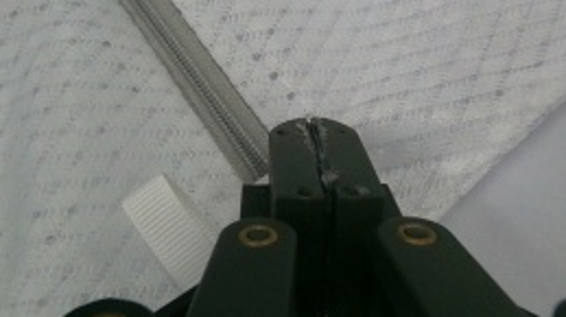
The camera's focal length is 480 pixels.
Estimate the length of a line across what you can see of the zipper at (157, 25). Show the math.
True span ~ 1.2 cm
Endpoints: (144, 35), (180, 10)
Apparent span = sqrt((180 - 144)**2 + (35 - 10)**2) = 44 px
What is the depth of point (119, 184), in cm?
10.4
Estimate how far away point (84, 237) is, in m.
0.098
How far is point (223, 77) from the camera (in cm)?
11.8
